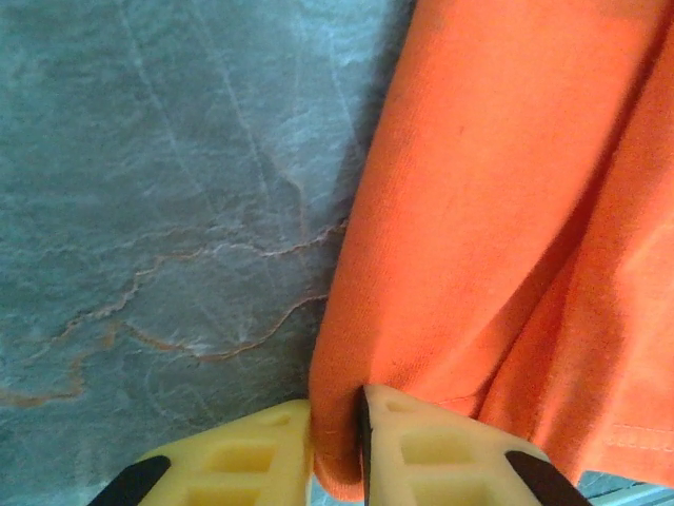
**Guess how far point x=169, y=147 is from the lens.**
6.3 centimeters.

**Give me the range from the camera to point x=646, y=23.**
8.0 centimeters.

**Estimate how far point x=548, y=477 lies from point x=483, y=364 in the physical scene.**
5.0 centimeters.

**Distance from camera: which is greater, point x=395, y=236 or point x=483, y=364?**
Point x=483, y=364.

**Now find how far point x=395, y=236 is from point x=161, y=64.**
4.7 centimeters.

